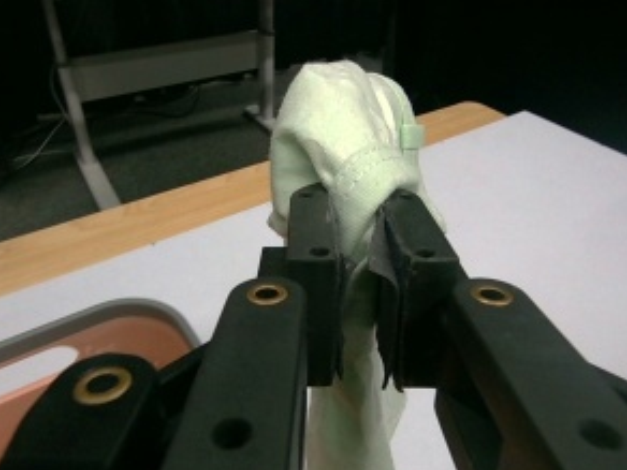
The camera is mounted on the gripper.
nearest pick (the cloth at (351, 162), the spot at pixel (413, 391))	cloth at (351, 162)
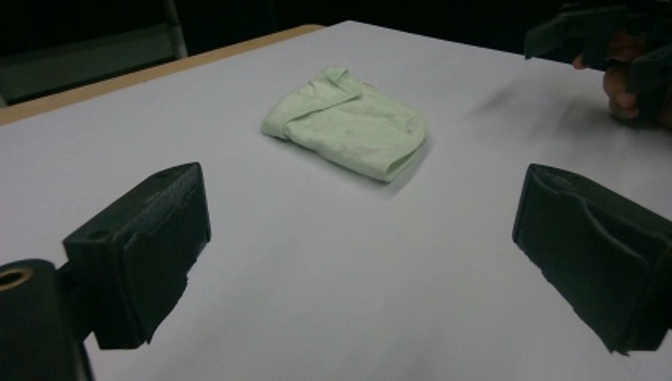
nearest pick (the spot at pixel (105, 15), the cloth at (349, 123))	cloth at (349, 123)
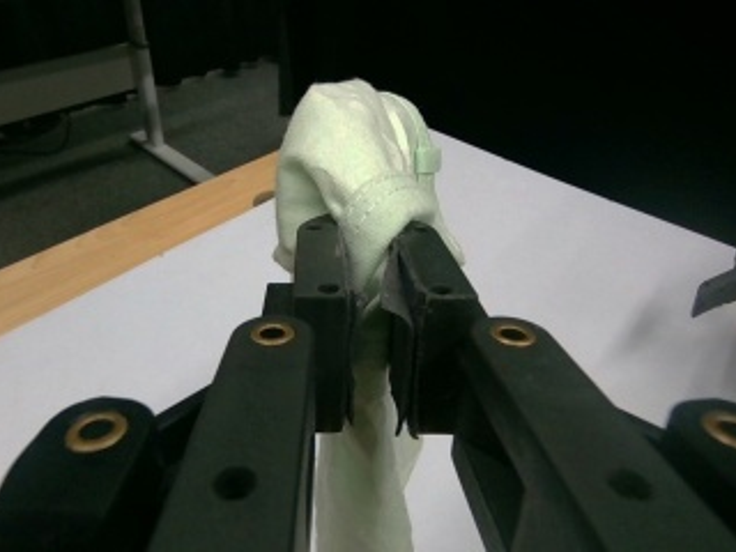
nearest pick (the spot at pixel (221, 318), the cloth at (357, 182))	cloth at (357, 182)
